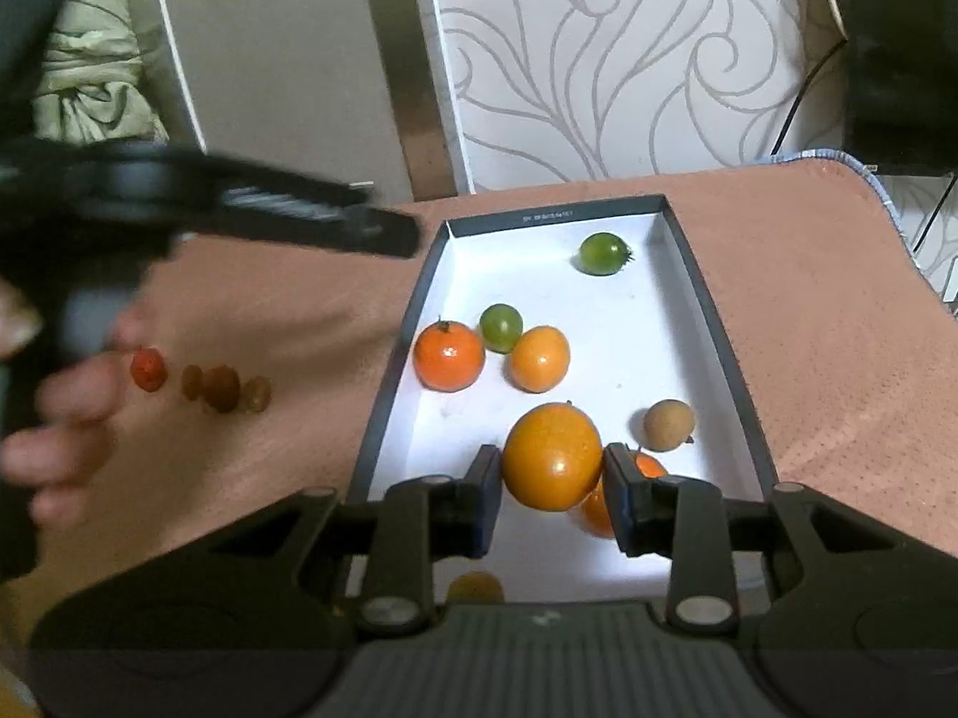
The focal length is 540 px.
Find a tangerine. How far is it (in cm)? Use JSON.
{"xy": [538, 362], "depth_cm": 28.1}
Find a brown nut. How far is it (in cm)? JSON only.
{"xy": [222, 382], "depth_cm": 31.0}
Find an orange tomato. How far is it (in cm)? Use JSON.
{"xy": [554, 450], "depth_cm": 13.3}
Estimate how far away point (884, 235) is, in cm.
40.9
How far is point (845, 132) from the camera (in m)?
0.51
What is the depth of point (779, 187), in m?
0.49
